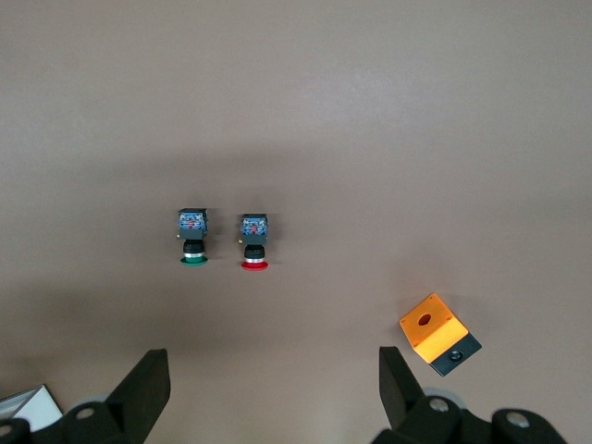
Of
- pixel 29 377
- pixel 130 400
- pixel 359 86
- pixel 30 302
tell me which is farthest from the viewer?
pixel 29 377

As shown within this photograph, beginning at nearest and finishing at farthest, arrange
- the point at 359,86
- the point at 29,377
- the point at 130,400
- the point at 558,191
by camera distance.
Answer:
the point at 130,400
the point at 359,86
the point at 558,191
the point at 29,377

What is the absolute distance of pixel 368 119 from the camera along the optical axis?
483 mm

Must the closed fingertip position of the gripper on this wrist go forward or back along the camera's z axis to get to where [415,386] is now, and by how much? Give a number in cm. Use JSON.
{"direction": "back", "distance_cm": 4.5}

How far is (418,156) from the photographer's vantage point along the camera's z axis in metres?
0.496

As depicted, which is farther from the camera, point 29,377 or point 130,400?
point 29,377

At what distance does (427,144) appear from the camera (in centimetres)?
49.2

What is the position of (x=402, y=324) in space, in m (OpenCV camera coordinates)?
(0.162, 0.156, 0.551)

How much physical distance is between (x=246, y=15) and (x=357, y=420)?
25.66 inches

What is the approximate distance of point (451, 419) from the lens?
98 millimetres

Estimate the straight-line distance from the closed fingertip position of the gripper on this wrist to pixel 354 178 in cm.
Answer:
37.3

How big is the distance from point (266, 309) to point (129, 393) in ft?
1.478

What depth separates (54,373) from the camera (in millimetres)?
590

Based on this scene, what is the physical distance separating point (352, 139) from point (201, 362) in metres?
0.426

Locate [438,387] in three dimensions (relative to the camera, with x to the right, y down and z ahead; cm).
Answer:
(23.8, 27.6, 60.0)

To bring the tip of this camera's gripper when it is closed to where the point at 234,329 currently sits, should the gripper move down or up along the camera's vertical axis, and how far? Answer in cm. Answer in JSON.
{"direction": "down", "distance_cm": 11.0}

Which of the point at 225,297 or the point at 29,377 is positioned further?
the point at 29,377

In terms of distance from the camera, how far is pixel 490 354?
58.2cm

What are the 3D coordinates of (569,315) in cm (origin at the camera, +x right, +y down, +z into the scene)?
(43.0, 14.7, 56.2)

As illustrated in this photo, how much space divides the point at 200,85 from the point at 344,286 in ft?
1.155

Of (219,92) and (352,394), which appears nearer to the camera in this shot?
(219,92)

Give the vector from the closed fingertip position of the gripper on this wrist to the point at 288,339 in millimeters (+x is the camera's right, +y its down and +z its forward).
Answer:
(-5, 127, 411)

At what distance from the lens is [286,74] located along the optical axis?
46.8 centimetres

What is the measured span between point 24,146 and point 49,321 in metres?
0.273

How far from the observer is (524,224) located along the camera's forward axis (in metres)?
0.522

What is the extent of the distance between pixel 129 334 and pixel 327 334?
1.042 ft

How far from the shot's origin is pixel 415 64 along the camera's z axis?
0.464 m
